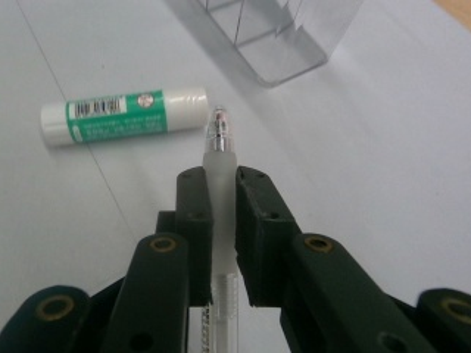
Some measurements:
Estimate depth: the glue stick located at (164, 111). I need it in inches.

7.3 inches

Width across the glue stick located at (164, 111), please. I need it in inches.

0.9 inches

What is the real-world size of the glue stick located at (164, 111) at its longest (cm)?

9.6 centimeters

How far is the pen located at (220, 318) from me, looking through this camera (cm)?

9.4 centimeters

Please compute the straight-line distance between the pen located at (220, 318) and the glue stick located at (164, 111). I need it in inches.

4.9 inches

